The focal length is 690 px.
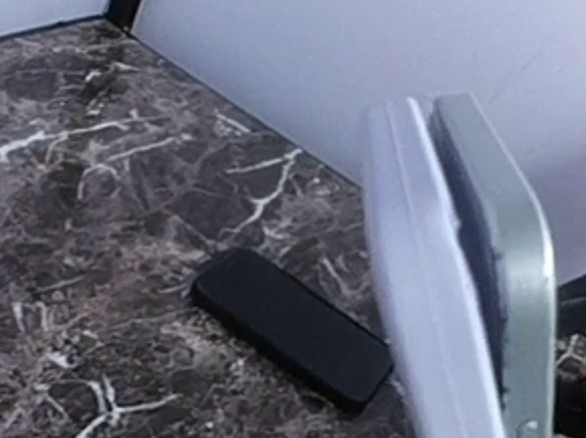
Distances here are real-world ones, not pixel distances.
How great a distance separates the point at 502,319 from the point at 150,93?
2.120 feet

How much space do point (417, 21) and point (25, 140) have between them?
0.406m

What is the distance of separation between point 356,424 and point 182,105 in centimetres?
38.5

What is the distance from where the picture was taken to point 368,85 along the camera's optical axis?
747mm

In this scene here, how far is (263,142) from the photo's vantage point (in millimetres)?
707

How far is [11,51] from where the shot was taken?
2.135ft

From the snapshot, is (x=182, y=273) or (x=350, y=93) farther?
(x=350, y=93)

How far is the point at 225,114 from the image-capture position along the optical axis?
0.724 m

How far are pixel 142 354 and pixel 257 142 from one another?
0.319 m

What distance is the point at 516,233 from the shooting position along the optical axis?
8.7cm

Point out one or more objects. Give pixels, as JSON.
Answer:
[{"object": "case", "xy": [421, 323]}]

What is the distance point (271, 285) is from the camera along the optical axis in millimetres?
520

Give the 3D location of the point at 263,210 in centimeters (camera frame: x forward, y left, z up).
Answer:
(61.3, 2.6, 0.7)

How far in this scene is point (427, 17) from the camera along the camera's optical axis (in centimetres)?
68.7

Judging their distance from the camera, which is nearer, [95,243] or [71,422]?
[71,422]

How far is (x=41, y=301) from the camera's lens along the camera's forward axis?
0.434m

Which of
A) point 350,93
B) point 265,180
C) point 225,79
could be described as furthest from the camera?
point 225,79

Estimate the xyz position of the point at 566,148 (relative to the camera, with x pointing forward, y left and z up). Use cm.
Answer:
(66.5, -27.7, 7.2)
